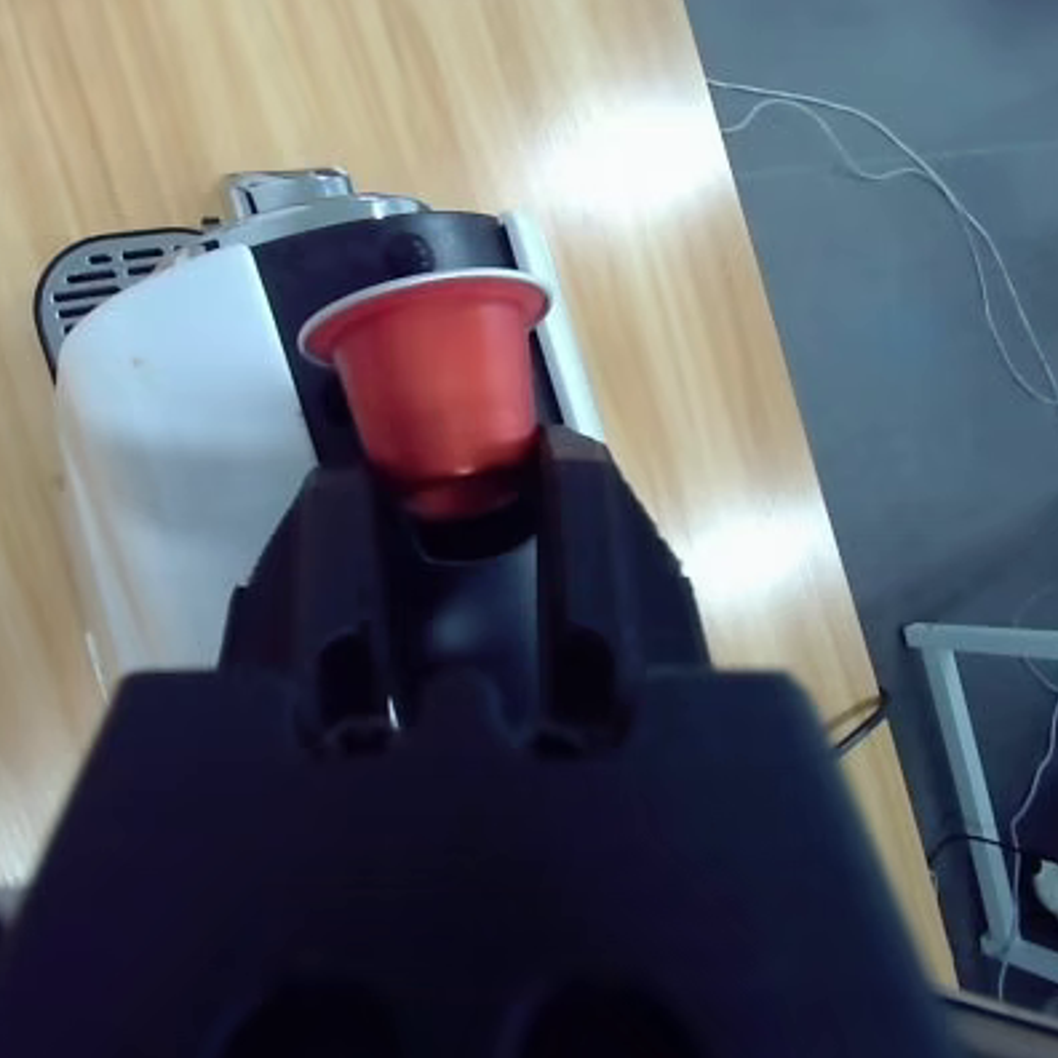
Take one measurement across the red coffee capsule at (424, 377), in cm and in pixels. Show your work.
Real span ≈ 3.3 cm
Opposite edges: (424, 276), (424, 516)
Apparent span = 516 - 276 = 240 px
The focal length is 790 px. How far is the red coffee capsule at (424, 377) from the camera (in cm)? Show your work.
Depth = focal length × real span / apparent span = 790 × 3.3 / 240 = 10.9 cm
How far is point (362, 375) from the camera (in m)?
0.110
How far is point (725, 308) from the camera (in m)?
0.473
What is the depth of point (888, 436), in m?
1.727
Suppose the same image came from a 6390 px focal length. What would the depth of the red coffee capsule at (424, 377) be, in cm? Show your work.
Depth = focal length × real span / apparent span = 6390 × 3.3 / 240 = 87.9 cm
